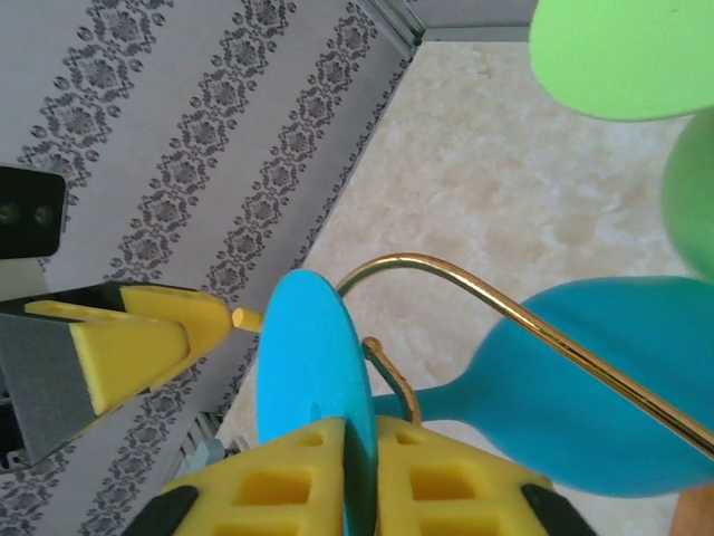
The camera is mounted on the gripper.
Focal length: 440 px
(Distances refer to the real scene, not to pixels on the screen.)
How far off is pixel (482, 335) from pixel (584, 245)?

Approx. 13.2 cm

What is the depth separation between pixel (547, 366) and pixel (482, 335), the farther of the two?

Approx. 32.8 cm

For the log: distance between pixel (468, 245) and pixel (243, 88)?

Approx. 37.3 cm

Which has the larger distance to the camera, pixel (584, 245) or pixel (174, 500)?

Pixel (584, 245)

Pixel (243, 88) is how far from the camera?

Approx. 60.2 cm

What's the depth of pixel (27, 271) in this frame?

Approx. 20.7 cm

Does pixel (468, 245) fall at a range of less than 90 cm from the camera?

Yes

